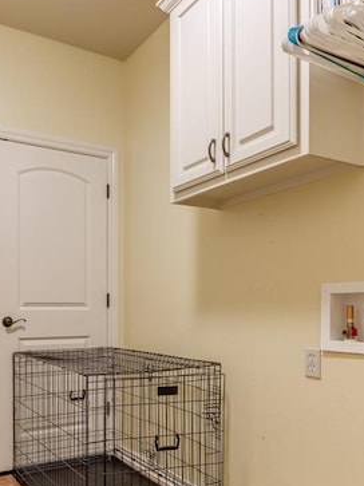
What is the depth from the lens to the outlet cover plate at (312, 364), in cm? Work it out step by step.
Opposite edges: (312, 349), (312, 379)
Physical size across the view ≈ 12.0 cm
Apparent size = 379 - 349 = 30 px
Focal length ≈ 480 px
Depth = focal length × physical size / apparent size = 480 × 12.0 / 30 = 192.0 cm
